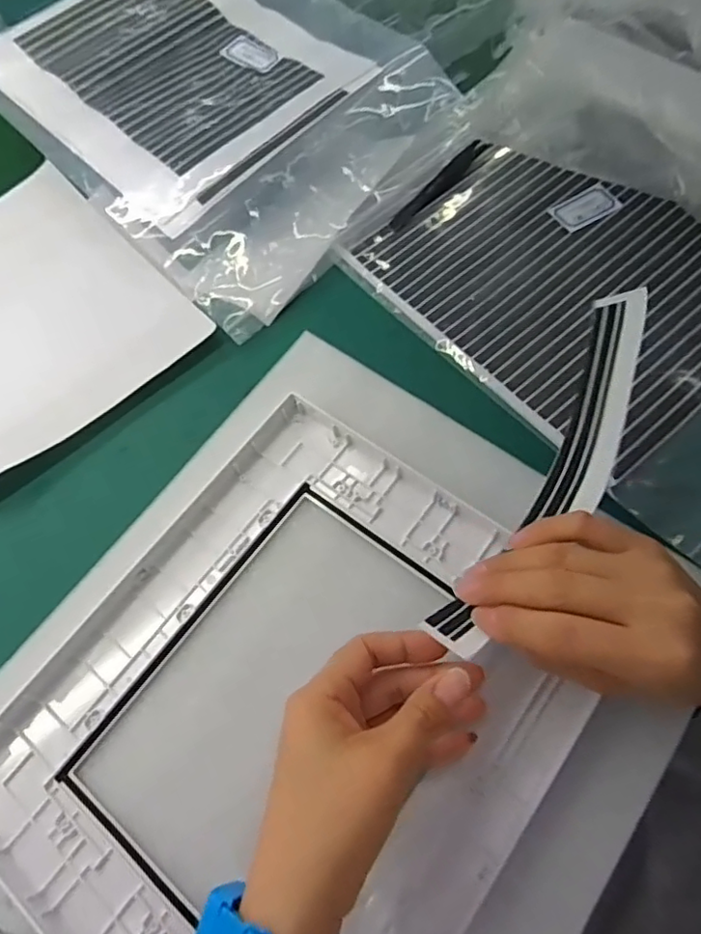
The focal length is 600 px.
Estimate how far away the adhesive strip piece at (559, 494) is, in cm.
32.4
